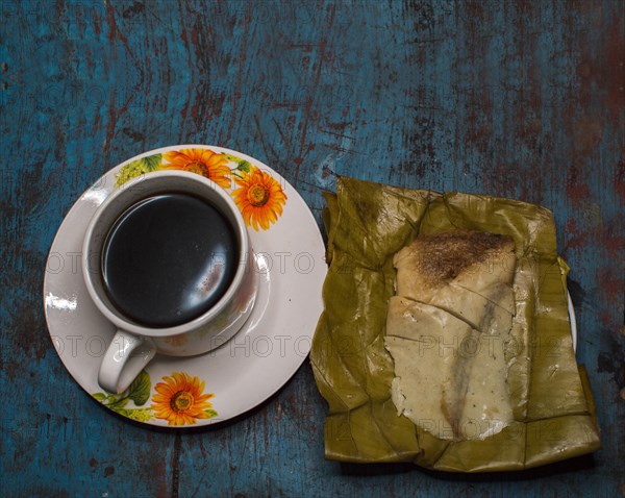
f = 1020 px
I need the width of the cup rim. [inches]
around 3.1 inches
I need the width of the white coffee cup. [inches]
around 3.2 inches
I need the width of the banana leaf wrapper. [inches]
around 6.7 inches
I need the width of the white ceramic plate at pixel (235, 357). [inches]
around 5.7 inches
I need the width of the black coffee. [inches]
around 2.7 inches
